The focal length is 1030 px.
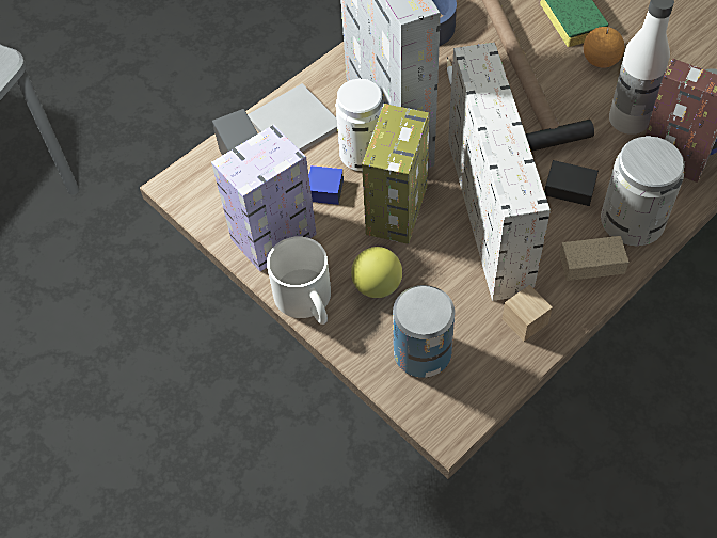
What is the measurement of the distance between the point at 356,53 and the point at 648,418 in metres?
1.169

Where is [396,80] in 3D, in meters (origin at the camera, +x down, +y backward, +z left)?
(-0.240, -1.312, -0.048)

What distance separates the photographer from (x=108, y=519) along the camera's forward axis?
7.027 feet

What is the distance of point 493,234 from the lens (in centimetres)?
126.7

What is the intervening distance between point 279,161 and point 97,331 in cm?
124.9

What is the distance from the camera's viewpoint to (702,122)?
134.4 centimetres

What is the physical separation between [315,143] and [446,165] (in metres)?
0.194

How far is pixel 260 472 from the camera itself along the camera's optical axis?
218.2cm

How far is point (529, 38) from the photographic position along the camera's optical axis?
1.598 m

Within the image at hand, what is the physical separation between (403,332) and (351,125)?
325 millimetres

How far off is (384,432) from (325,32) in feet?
3.947

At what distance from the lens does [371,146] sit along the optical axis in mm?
1293

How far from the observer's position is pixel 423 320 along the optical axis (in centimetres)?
121.2

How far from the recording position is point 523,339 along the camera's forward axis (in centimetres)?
131.4

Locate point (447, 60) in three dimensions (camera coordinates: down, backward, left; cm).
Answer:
(-31.9, -157.1, -13.6)

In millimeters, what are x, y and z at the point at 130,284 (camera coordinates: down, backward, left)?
(36, -2444, 534)

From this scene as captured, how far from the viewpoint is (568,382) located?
226.3 cm

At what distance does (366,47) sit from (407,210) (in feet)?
0.775
